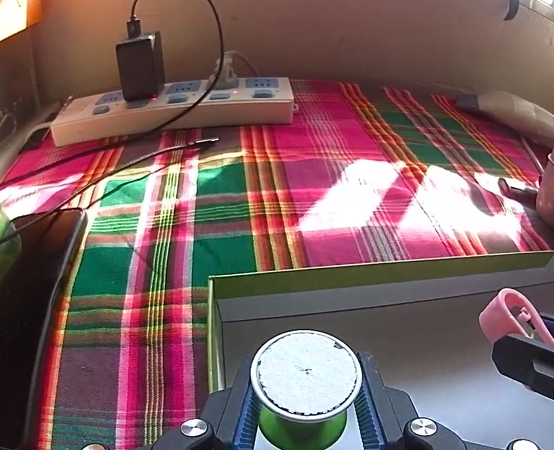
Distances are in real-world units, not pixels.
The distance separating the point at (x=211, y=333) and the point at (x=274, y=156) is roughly 7.1 inches.
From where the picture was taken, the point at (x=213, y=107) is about 12.0 inches away.
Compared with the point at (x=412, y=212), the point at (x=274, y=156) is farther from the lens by 1.7 inches.
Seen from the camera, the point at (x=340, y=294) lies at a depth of 6.2 inches.
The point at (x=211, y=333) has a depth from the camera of 4.9 inches.
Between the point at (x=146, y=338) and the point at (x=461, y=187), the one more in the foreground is the point at (x=146, y=338).
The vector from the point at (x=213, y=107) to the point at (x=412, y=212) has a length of 7.8 inches.
